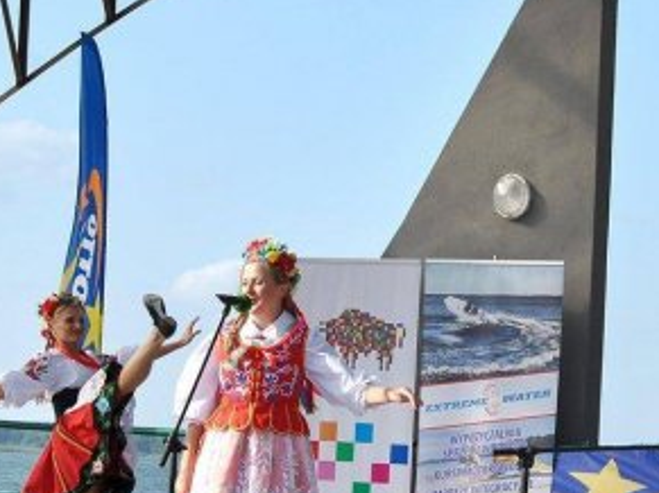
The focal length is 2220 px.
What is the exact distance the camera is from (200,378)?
7.27 metres

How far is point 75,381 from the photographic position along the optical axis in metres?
8.61

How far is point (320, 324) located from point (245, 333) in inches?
189

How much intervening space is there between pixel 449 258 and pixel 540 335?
816 mm

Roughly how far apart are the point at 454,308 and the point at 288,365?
15.4ft

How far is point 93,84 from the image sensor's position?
1336cm

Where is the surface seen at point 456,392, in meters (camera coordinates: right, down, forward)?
(0.67, 0.78, 11.77)

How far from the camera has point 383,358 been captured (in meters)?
12.0

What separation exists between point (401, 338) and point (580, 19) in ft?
6.76

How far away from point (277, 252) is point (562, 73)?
5329 mm

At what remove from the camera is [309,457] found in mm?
7283

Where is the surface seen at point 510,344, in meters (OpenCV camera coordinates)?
(0.96, 0.52, 11.80)

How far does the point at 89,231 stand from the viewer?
13067 mm

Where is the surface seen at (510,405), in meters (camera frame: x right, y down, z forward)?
(0.96, 0.85, 11.75)

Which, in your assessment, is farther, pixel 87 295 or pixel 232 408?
pixel 87 295

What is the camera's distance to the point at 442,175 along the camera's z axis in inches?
493

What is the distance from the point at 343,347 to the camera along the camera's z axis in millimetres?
12090

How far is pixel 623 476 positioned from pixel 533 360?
806 millimetres

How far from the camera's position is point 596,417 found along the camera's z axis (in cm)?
1207
